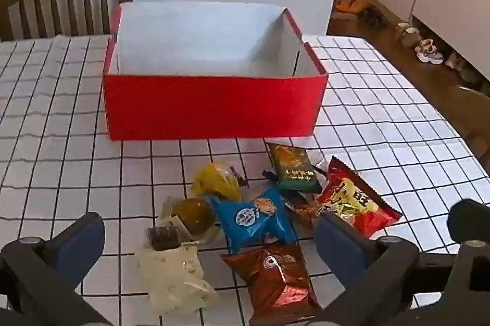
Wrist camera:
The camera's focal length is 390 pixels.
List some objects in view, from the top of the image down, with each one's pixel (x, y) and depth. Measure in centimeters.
- red white box: [172, 70], 64.3 cm
- dark green snack bag: [294, 170], 43.7 cm
- yellow snack package: [217, 179], 41.7 cm
- red yellow snack bag: [346, 195], 38.7 cm
- brown round snack package: [197, 214], 40.1 cm
- blue snack bag: [243, 224], 37.0 cm
- small dark brown snack: [160, 238], 36.7 cm
- brown round snack package: [276, 275], 32.4 cm

